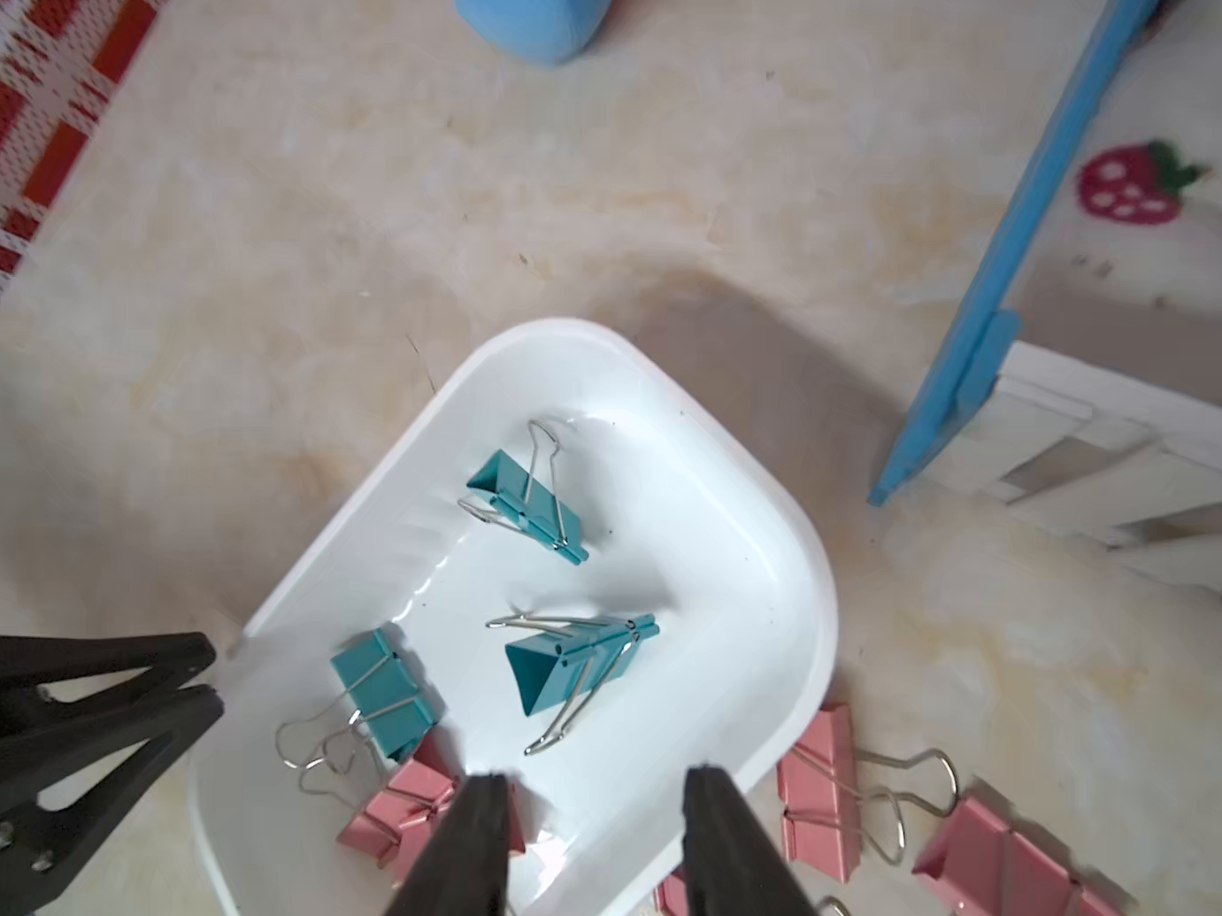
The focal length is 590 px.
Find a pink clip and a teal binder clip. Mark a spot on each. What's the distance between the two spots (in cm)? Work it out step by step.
Pink clip: pixel (821, 818), depth ≈ 20.6 cm
Teal binder clip: pixel (526, 508), depth ≈ 23.9 cm
Offset in the image plane ≈ 14.4 cm
Depth offset = 23.9 - 20.6 = 3.3 cm
Total distance = √(offset in the image plane² + depth offset²) = √(14.4² + 3.3²) = 14.8 cm
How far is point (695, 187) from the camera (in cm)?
28.4
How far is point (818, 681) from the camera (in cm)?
17.1
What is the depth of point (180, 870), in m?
0.32
